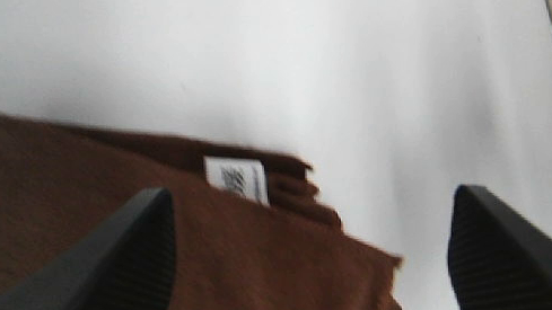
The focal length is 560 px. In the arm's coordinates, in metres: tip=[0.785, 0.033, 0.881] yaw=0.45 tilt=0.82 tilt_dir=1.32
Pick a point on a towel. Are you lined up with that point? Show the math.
Towel: at (277, 294)
Going straight down, the gripper lands at: (107, 216)
Error right in the picture ≈ 0.056 m
Error up in the picture ≈ -0.031 m
Picture right, in the arm's axes = (cos(yaw), sin(yaw)) = (cos(0.45), sin(0.45)) = (0.900, 0.435)
Picture up, in the arm's axes = (-sin(yaw), cos(yaw)) = (-0.435, 0.900)
Move = error right · picture right + error up · picture up = 0.056 · (0.900, 0.435) + (-0.031) · (-0.435, 0.900) = (0.064, -0.004) m
Goal = tip + move = (0.785, 0.033) + (0.064, -0.004) = (0.849, 0.029) m
Length of the move = √(0.064² + (-0.004)²) = 0.064 m
Lined up (within 0.02 m)? 0.064 ≥ 0.02, so no
